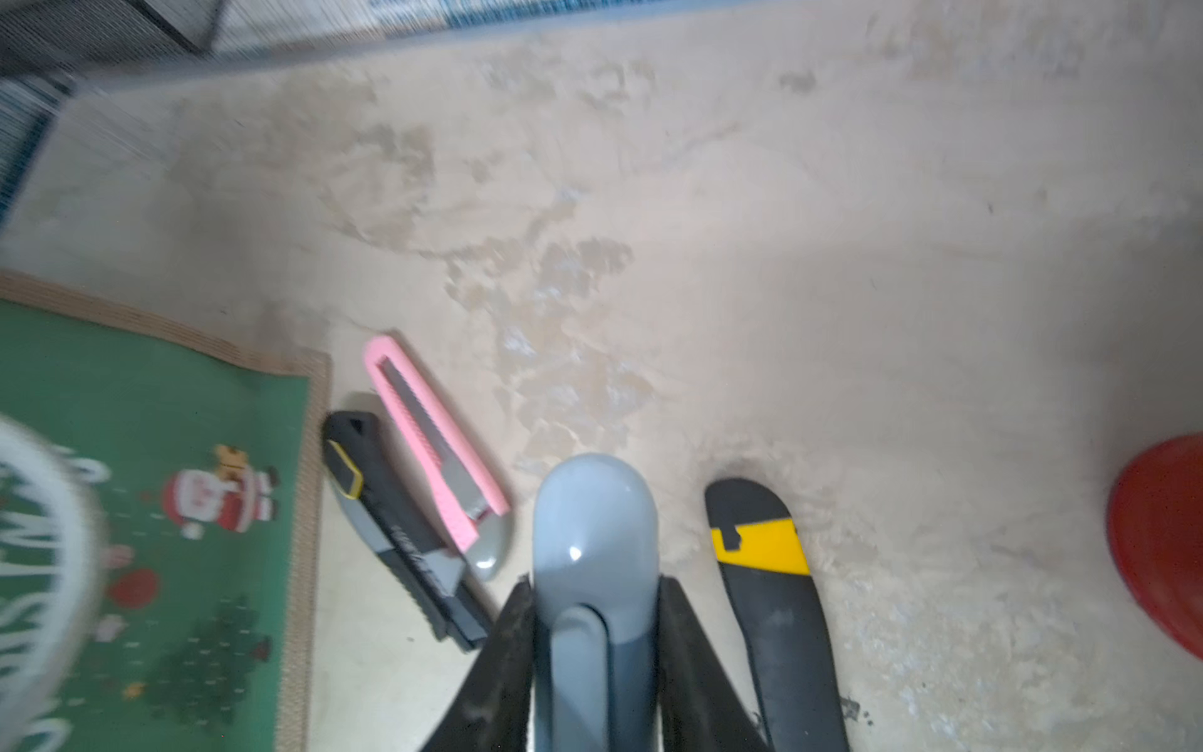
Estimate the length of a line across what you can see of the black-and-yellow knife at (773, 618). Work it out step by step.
Actual size ≈ 3.6 cm
Endpoints: (740, 628), (821, 605)
Size in the image = √((821 − 740)² + (628 − 605)²) = 84 px
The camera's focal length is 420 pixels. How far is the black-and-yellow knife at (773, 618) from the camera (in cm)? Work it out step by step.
Distance from the camera = focal length × actual size / size in the image = 420 × 3.6 / 84 = 18.0 cm
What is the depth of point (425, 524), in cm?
23.7
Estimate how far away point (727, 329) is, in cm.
24.3
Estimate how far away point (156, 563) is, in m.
0.19
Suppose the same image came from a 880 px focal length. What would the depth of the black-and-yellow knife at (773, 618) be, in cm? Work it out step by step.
Distance from the camera = focal length × actual size / size in the image = 880 × 3.6 / 84 = 37.7 cm
